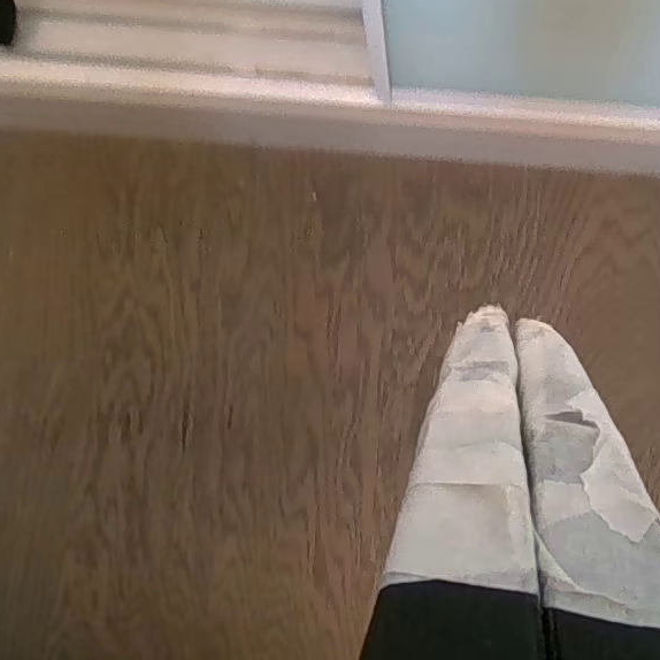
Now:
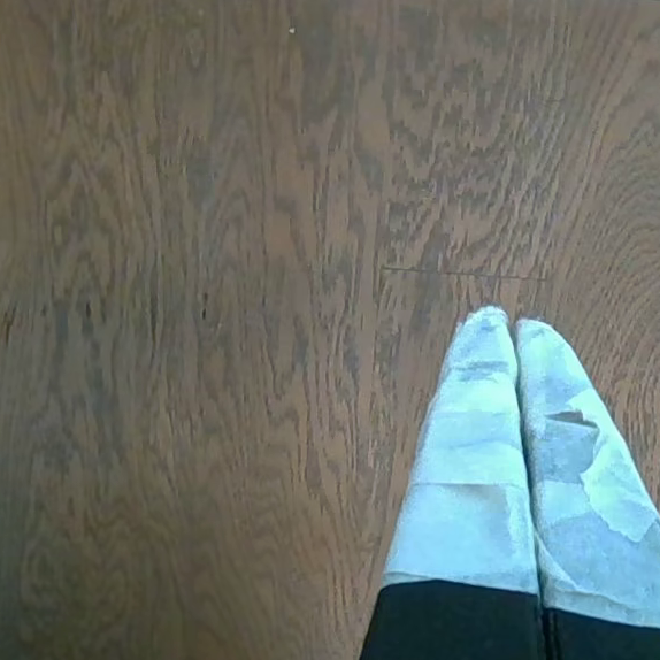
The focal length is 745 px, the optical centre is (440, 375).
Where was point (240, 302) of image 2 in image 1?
[261, 414]
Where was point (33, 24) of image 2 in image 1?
[105, 192]
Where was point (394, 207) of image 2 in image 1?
[396, 334]
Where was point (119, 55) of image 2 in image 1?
[172, 215]
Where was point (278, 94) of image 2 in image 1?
[301, 245]
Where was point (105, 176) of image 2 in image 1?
[153, 309]
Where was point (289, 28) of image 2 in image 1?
[312, 194]
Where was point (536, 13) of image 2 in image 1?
[511, 183]
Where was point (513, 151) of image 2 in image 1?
[495, 288]
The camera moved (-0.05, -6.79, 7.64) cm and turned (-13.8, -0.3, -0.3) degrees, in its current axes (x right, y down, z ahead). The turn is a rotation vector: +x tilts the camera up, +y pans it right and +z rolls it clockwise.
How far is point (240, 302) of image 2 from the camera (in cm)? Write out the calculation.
In image 1: (261, 414)
Lens distortion: small
With the camera's turn undone = (261, 414) rotated by (13.8, 0.3, 0.3) degrees = (262, 232)
Disparity in y = 232 - 302 = -70 px
Pixels from centre = 232 - 375 = -143 px
Depth = (focal length · move down - pixels from centre · move ahead) / disparity = (745 · (-6.79) - (-143) · 7.64) / (-70) = (-5058.55 - (-1092.52)) / (-70) = -3966.03 / (-70) = 56.7 cm
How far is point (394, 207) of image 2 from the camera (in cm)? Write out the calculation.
In image 1: (396, 334)
Lens distortion: small
With the camera's turn undone = (396, 334) rotated by (13.8, 0.3, 0.3) degrees = (399, 148)
Disparity in y = 148 - 207 = -59 px
Pixels from centre = 148 - 375 = -227 px
Depth = (focal length · move down - pixels from centre · move ahead) / disparity = (745 · (-6.79) - (-227) · 7.64) / (-59) = (-5058.55 - (-1734.28)) / (-59) = -3324.27 / (-59) = 56.3 cm
